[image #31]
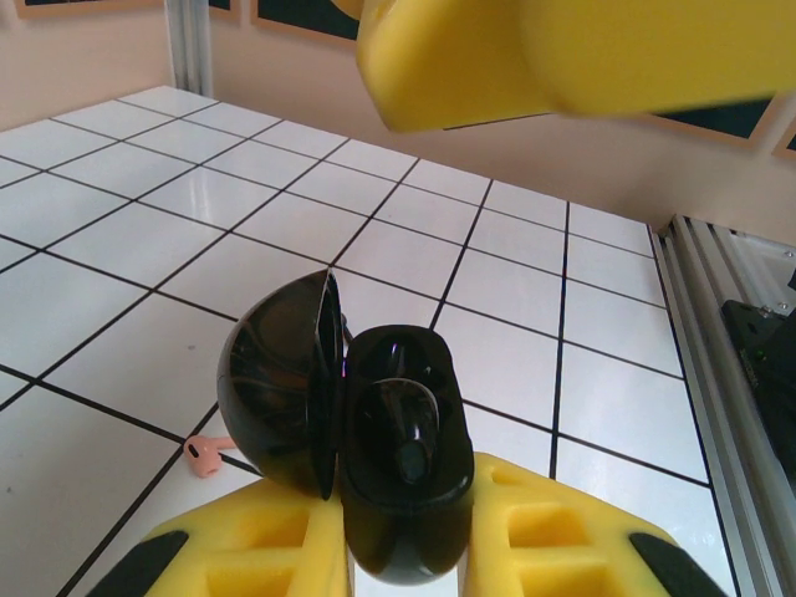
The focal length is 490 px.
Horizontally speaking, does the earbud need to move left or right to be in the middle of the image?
right

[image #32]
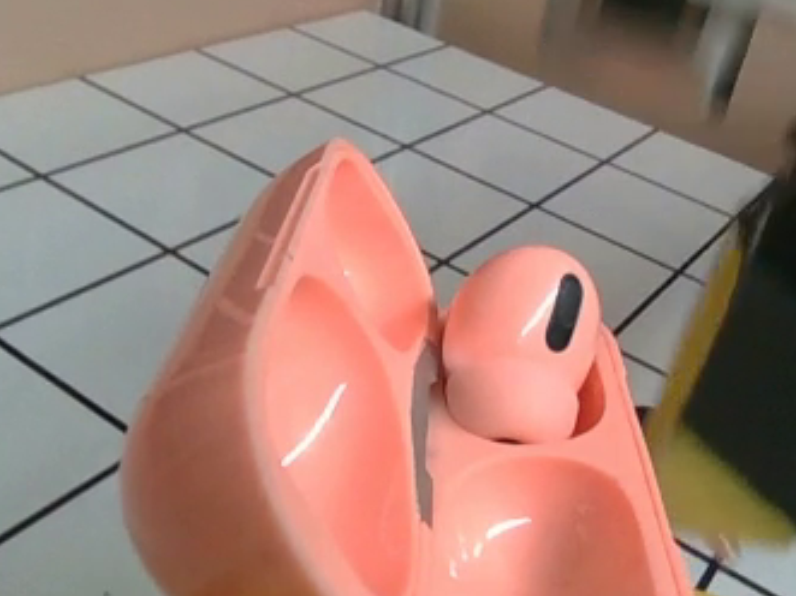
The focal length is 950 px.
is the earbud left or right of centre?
right

